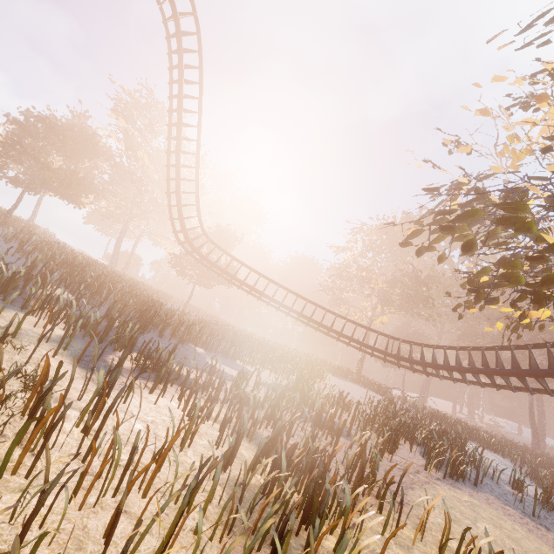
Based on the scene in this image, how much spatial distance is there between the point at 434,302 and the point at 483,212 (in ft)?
111

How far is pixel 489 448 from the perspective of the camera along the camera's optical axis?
85.1 ft

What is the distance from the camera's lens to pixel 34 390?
15.4ft

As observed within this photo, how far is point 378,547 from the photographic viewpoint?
17.3ft

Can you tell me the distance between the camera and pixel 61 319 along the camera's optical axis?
31.2ft

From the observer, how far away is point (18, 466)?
3620 mm

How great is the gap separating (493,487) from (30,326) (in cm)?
1951

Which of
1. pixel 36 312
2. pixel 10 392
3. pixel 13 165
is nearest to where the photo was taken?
pixel 10 392

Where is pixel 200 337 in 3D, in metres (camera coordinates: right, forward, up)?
(-4.58, 16.69, -3.60)

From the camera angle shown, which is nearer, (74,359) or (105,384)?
(105,384)

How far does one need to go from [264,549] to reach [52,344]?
7303mm

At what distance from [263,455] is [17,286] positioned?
10.8m

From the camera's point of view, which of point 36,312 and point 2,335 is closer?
point 2,335

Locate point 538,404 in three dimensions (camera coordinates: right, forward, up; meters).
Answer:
(44.32, 47.12, -21.57)

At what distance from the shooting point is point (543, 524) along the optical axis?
1042 cm

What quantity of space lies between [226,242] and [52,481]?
104 feet

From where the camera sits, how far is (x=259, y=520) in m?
4.31

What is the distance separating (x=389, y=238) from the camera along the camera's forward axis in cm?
4004

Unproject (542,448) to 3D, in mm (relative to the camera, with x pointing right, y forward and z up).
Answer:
(42420, 44487, -27480)

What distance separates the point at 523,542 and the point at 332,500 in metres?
7.51

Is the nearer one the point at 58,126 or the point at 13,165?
the point at 58,126

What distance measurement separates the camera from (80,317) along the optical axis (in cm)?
876

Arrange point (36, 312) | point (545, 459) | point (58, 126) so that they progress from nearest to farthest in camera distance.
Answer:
point (36, 312) < point (58, 126) < point (545, 459)
